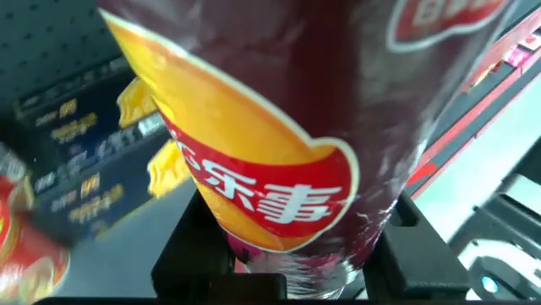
How far is pixel x=165, y=222 from where the picture was taken? Use inches.
Answer: 12.8 inches.
How far is pixel x=140, y=178 from where the picture was taken? Use inches.
Answer: 12.3 inches.
How far is pixel x=505, y=263 from where the picture was taken? Use inches.
Answer: 15.0 inches.
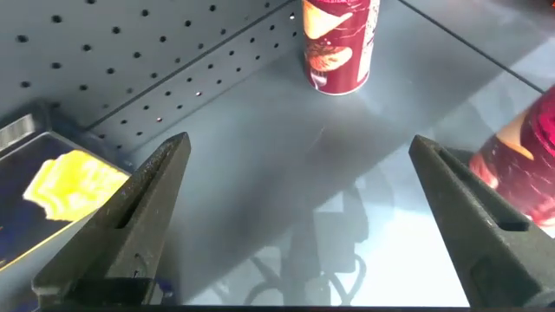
How far is pixel x=389, y=249 from where the picture was taken? Use inches.
Answer: 8.2 inches.
How far is pixel x=475, y=27 from where the picture was taken? Use inches.
Answer: 11.3 inches.
How far is pixel x=240, y=263 from where the picture was taken? Use inches.
Answer: 8.5 inches.
